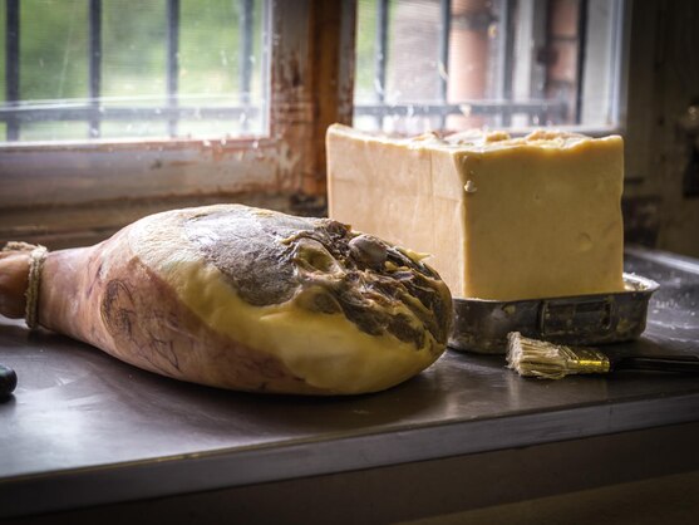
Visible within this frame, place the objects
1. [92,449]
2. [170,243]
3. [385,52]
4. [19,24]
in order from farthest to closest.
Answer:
[385,52]
[19,24]
[170,243]
[92,449]

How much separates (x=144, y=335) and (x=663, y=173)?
1.68m

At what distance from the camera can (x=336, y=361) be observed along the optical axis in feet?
4.06

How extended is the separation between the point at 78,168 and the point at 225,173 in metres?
0.29

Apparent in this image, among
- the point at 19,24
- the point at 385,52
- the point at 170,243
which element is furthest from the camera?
the point at 385,52

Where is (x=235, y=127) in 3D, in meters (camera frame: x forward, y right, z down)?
(2.12, -0.23, -0.27)

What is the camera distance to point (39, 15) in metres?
1.90

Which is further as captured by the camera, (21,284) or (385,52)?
(385,52)

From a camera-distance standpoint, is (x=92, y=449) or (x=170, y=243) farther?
(x=170, y=243)

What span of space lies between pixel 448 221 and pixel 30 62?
0.89 metres

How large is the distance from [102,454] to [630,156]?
5.88 feet

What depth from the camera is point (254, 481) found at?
3.71ft

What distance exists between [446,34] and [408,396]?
1.25 m

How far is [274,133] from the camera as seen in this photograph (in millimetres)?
2115

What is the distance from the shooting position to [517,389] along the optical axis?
1.36 m

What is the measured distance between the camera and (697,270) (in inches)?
82.3

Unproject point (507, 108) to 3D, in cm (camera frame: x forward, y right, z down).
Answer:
(249, 38, -36)

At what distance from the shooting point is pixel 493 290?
151cm

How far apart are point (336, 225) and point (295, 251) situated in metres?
0.13

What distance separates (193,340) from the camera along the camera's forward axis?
4.13ft

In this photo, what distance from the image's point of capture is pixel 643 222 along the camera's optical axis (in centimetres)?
260

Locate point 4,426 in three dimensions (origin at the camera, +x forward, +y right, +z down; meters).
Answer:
(1.17, -0.38, 0.18)
